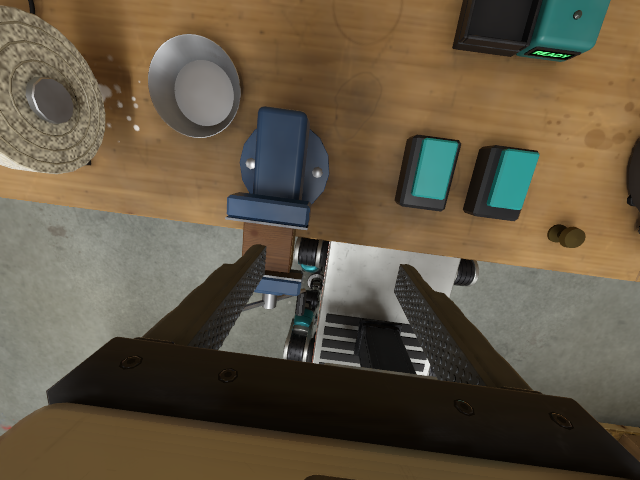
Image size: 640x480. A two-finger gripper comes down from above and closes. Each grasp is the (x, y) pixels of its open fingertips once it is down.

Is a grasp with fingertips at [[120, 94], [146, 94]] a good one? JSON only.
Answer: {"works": false, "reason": "misses"}

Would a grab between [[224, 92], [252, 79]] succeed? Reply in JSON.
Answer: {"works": true}

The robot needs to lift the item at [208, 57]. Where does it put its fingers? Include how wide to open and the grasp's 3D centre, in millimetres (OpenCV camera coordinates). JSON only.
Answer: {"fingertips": [[212, 67], [222, 40]], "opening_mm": 41, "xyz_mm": [-158, -285, 415]}

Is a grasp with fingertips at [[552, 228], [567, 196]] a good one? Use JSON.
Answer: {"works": false, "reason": "finger_hits_object"}

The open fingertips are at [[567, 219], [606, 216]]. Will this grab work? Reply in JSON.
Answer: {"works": false, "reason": "finger_hits_object"}

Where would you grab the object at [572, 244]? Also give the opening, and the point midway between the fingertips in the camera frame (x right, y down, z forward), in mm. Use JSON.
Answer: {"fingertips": [[552, 249], [569, 219]], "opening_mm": 56, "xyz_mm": [419, -10, 469]}

